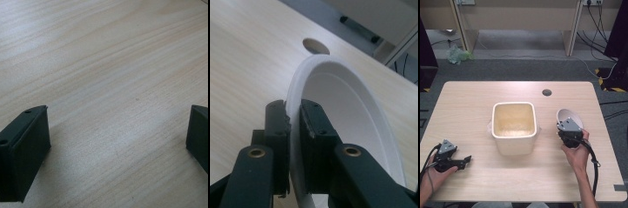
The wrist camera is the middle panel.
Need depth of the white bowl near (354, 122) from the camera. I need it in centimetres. Around 22.0 cm.
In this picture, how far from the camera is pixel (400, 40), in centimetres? It's 145.2 cm away.
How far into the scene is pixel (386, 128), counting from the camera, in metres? Depth: 0.212 m.
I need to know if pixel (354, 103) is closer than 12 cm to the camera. nope
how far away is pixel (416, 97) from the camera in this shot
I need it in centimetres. Approximately 41.3 cm.
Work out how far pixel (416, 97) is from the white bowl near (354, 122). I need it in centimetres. Approximately 23.9 cm.
